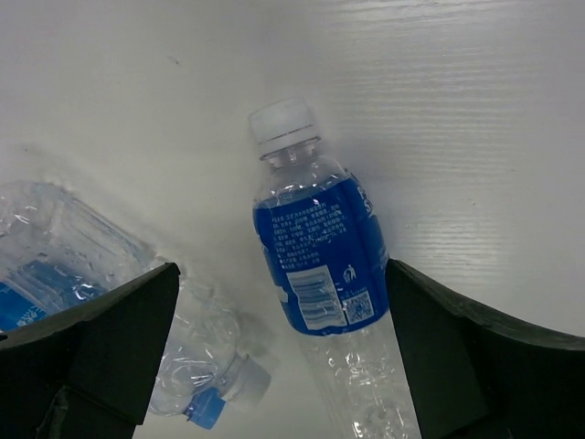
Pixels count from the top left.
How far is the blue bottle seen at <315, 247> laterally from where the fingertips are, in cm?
Roughly 1.5 centimeters to the right.
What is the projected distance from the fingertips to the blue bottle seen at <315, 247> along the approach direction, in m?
About 0.015 meters.
